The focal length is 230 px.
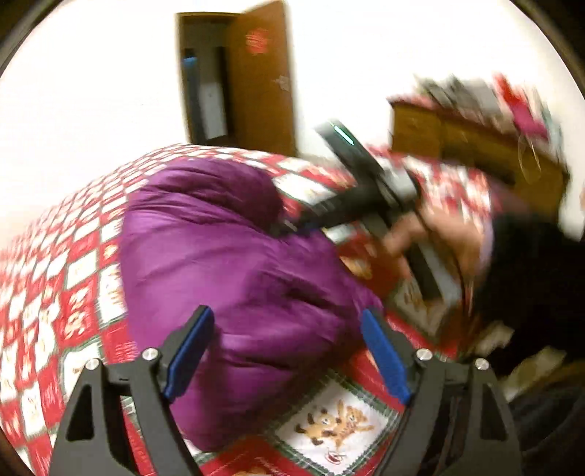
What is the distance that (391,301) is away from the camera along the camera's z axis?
0.234 metres

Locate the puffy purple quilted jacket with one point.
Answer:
[227,264]

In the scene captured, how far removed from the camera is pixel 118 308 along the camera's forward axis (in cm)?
24.5

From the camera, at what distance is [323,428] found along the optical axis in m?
0.137

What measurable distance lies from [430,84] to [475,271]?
1.533 meters

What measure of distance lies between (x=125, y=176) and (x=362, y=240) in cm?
107.4

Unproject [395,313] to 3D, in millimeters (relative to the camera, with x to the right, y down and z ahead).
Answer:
(120, 71, 221)

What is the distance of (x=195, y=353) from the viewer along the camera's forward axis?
87 millimetres

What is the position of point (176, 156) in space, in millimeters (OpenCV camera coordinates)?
(-529, -442, 916)

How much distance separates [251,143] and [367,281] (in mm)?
2630

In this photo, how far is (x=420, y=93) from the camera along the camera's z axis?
1.049m

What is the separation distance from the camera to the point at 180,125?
187.6 centimetres

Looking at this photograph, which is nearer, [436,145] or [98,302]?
[98,302]

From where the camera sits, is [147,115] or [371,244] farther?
[147,115]

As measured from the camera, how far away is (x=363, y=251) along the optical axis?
30.3cm

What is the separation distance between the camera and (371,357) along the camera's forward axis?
0.183m

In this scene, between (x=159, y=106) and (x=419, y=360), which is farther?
(x=159, y=106)

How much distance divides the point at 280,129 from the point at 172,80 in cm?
129.2
